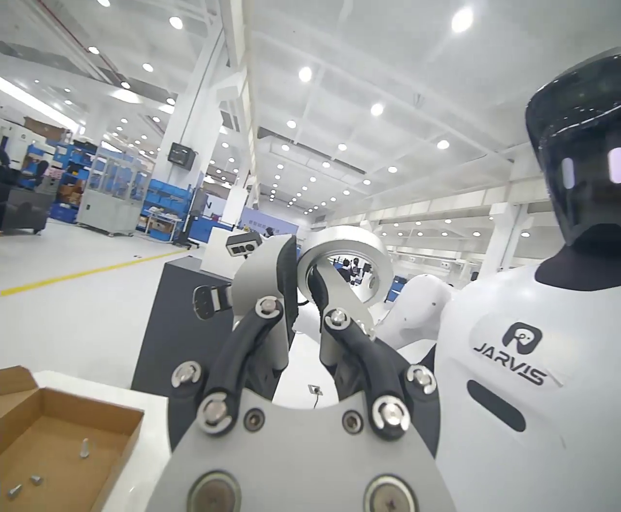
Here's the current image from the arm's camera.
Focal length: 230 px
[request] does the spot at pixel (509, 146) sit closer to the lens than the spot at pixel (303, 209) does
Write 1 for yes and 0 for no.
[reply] 1
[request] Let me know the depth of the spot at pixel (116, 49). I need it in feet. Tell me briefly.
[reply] About 17.8 feet from the camera.
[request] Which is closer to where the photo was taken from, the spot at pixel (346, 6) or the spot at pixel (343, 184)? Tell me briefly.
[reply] The spot at pixel (346, 6).
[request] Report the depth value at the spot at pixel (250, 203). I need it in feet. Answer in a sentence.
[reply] It's about 26.5 feet away.
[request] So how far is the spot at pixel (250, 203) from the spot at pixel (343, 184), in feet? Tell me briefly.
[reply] Roughly 11.1 feet in a straight line.
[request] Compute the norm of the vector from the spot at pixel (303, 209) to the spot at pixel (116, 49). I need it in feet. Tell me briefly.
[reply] About 22.3 feet apart.
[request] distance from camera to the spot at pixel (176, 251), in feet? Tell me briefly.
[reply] 19.4 feet, roughly.
